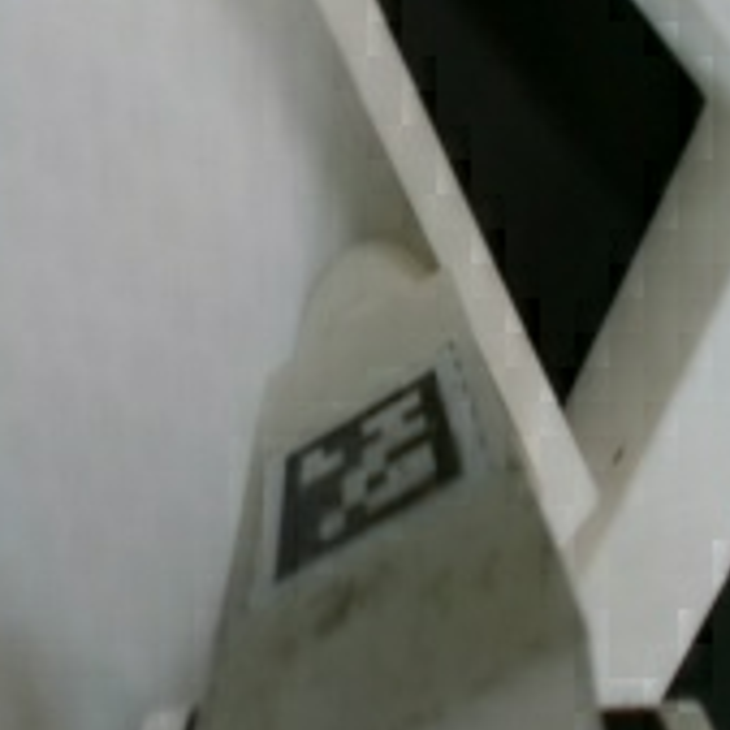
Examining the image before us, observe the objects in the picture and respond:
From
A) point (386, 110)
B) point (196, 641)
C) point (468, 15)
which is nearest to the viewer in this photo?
point (386, 110)

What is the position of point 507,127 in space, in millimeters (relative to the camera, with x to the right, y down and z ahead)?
(27, -25, 128)

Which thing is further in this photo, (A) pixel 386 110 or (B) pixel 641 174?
(B) pixel 641 174

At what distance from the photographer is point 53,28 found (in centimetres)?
12.5

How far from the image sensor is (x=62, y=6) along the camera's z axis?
0.124 meters

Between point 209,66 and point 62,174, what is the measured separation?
0.102ft

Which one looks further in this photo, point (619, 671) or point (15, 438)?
point (15, 438)

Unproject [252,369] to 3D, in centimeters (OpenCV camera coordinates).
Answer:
(-2.2, 0.1, 13.7)

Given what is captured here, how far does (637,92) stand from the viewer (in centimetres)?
12.7

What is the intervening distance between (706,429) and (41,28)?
0.121 metres

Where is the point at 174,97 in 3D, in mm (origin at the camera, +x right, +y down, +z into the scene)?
(-35, -28, 128)

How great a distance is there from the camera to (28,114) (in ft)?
0.424

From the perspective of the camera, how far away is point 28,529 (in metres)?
0.145

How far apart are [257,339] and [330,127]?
1.10 inches

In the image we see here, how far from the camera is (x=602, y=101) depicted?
0.417 ft

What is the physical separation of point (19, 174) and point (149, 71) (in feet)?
0.094

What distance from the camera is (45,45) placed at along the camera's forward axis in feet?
0.412

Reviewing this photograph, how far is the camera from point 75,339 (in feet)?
0.452

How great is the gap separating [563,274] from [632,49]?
26mm

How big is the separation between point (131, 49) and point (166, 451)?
0.148 ft

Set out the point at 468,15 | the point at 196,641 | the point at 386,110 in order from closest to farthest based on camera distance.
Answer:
the point at 386,110, the point at 468,15, the point at 196,641

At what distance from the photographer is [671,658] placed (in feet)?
0.385

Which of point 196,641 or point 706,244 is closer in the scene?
point 706,244
